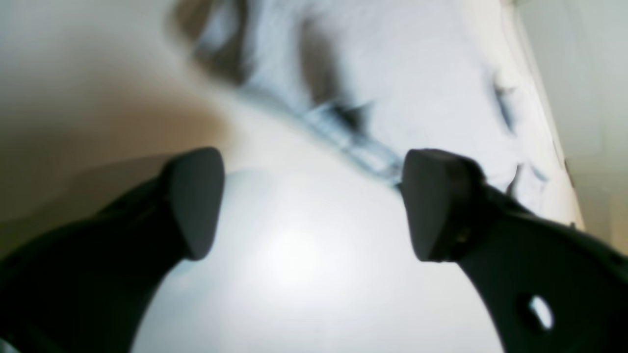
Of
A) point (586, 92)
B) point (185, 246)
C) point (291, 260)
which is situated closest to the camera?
point (185, 246)

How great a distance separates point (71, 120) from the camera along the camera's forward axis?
10.1 centimetres

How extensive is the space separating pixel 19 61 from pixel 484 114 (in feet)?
1.490

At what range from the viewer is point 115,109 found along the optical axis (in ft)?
0.362

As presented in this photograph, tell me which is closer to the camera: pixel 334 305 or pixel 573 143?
pixel 334 305

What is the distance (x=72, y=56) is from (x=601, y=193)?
1180 mm

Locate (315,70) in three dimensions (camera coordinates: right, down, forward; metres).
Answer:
(-0.002, -0.065, 0.159)

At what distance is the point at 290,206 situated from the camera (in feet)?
0.514

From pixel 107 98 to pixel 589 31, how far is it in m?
0.794

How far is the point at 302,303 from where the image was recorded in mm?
153

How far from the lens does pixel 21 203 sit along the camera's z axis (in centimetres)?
9.0

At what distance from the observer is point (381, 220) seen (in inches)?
8.21

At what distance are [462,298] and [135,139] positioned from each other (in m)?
0.314

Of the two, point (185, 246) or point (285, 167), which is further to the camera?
point (285, 167)

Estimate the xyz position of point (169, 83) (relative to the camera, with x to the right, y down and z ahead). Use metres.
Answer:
(-0.070, -0.045, 0.125)

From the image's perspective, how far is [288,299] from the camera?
5.81 inches

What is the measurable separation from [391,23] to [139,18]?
0.209m

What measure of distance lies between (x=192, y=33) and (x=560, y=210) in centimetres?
88.9

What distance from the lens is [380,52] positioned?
23.1cm

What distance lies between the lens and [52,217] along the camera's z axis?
94 millimetres

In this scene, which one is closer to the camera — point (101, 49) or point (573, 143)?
point (101, 49)

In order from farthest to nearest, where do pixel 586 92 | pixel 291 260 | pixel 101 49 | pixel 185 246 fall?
1. pixel 586 92
2. pixel 291 260
3. pixel 101 49
4. pixel 185 246

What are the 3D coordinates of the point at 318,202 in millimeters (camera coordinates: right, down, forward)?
(0, 15, 171)
